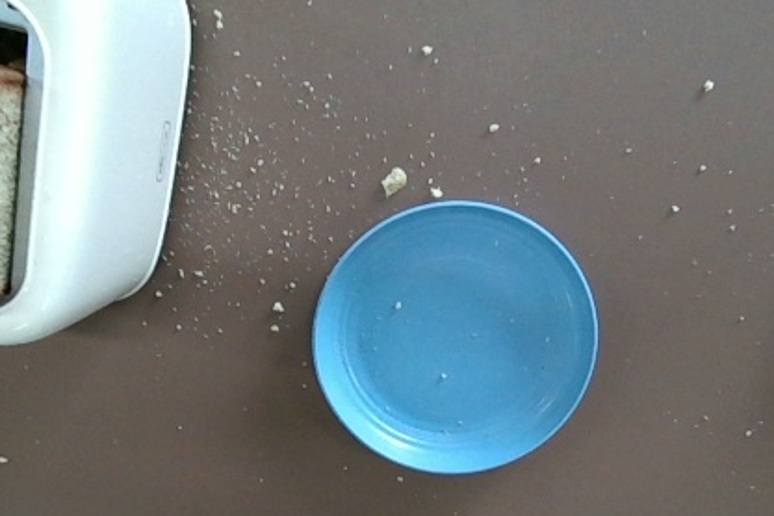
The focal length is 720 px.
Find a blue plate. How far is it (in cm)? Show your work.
Location: (455, 325)
Opposite edges: (314, 337), (596, 337)
Apparent size = 596 − 314 = 282 px
Real size ≈ 19.6 cm
Distance = focal length × real size ÷ apparent size = 720 × 19.6 ÷ 282 = 50.0 cm
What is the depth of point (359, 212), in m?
0.501
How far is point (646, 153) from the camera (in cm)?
47.9
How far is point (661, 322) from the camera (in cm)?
51.4
